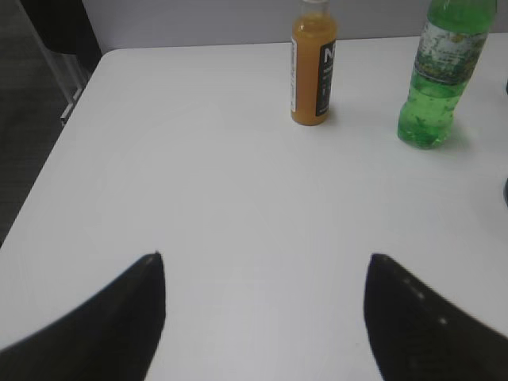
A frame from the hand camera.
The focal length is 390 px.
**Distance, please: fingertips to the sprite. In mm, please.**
346 mm

